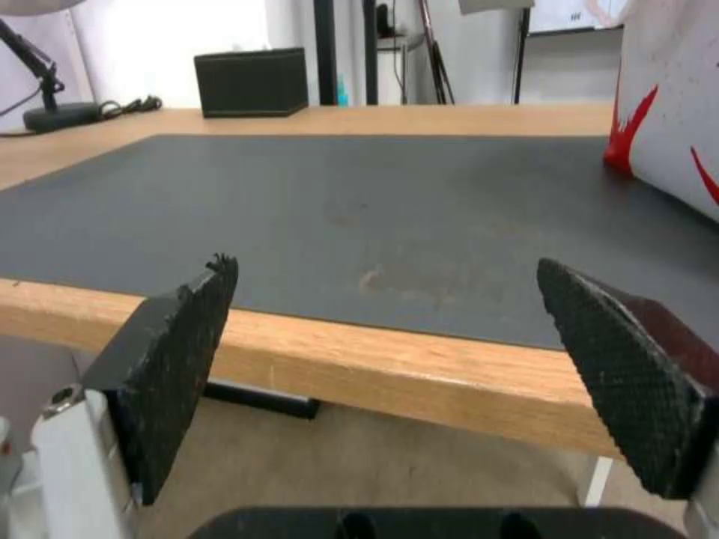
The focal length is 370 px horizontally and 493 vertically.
How long would a straight line from the black tissue box @ 258,83 to the black desk lamp @ 56,117 be? Use cm. Digits only. Answer: 45.1
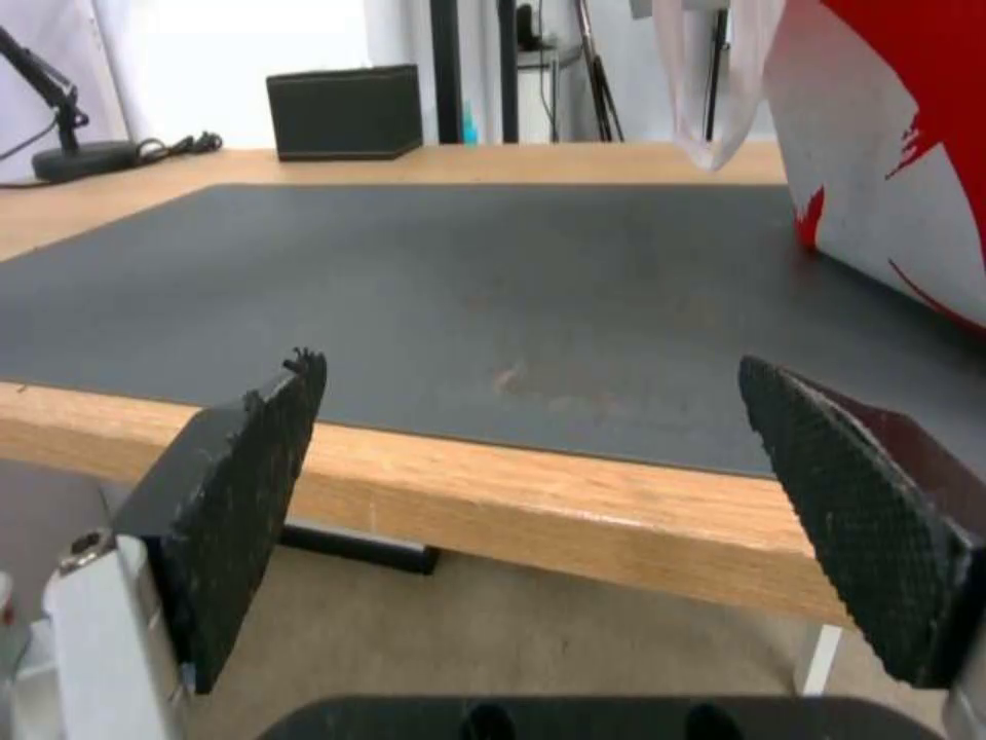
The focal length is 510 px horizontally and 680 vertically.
How long would a straight line from the black tissue box @ 347,114 to the black desk lamp @ 77,160 be? Use cm. Digits only. Answer: 44.1
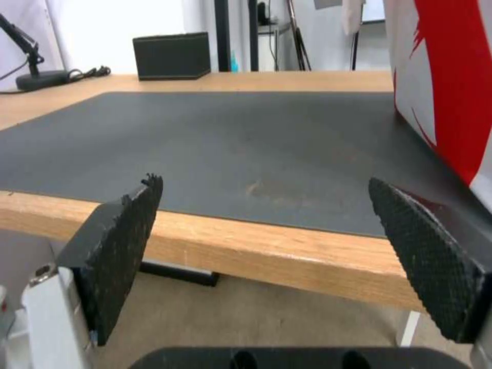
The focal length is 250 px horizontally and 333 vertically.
How long would a straight line from the black desk lamp @ 38,80 to the black tissue box @ 173,57 be? Use cm. Digits only. Answer: 44.1
